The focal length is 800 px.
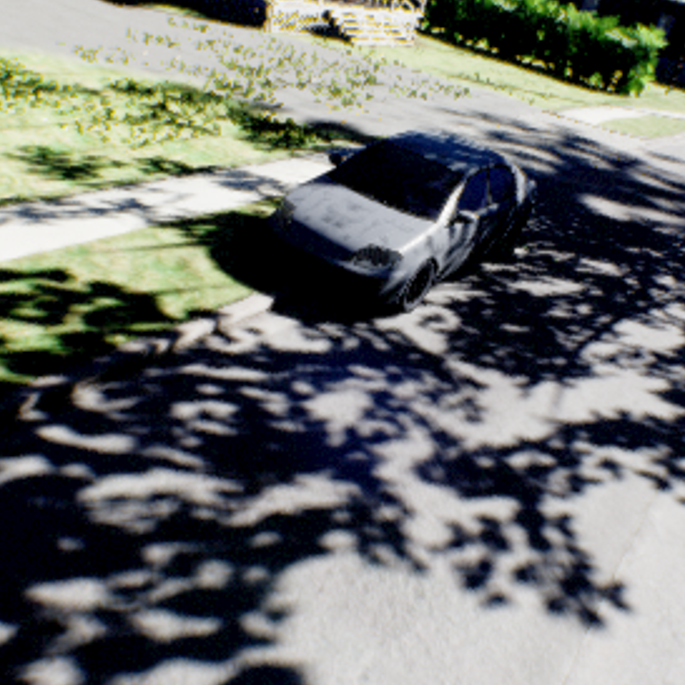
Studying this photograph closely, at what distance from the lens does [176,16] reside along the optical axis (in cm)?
2456

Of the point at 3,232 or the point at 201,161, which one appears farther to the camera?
the point at 201,161

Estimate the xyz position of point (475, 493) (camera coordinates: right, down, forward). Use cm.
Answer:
(115, 124, 690)

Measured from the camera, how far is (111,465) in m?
6.32

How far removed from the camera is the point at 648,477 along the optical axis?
7.63 meters

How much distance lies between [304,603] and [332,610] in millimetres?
187

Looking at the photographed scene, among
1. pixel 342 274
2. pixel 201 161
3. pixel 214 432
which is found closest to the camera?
pixel 214 432

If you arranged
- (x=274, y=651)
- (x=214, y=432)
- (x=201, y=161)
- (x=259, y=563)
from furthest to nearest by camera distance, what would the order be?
(x=201, y=161) > (x=214, y=432) > (x=259, y=563) > (x=274, y=651)

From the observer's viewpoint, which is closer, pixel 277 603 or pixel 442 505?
pixel 277 603

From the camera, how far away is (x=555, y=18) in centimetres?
3363

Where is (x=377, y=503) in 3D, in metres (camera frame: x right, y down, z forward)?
(0.31, 1.23, 6.54)

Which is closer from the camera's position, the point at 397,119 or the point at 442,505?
the point at 442,505

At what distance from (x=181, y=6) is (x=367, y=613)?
25440mm

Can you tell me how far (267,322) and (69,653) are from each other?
438 centimetres

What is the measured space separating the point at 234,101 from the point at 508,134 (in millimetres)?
7400

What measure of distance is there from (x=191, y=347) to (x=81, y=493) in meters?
2.26

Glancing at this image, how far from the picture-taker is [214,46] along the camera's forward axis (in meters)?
21.6

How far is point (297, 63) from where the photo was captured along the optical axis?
22.0 metres

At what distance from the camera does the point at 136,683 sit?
15.8 feet

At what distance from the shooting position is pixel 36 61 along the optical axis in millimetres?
15982

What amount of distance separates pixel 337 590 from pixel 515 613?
1275mm

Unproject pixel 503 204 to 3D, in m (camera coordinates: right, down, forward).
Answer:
(2.26, -1.95, 10.89)

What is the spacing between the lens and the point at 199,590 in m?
5.46
